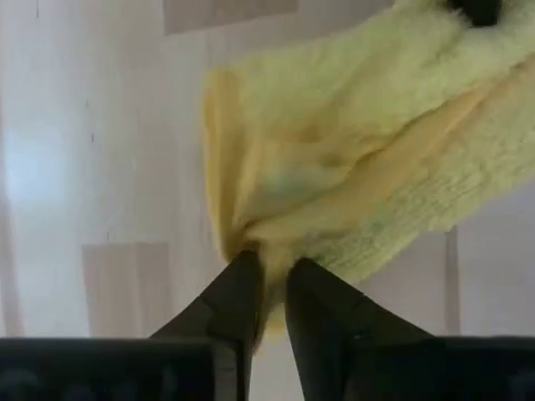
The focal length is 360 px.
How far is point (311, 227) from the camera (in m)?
0.111
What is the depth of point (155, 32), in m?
0.130
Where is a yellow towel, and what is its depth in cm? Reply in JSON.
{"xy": [381, 124], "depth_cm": 10.5}
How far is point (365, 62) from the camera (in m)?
0.107
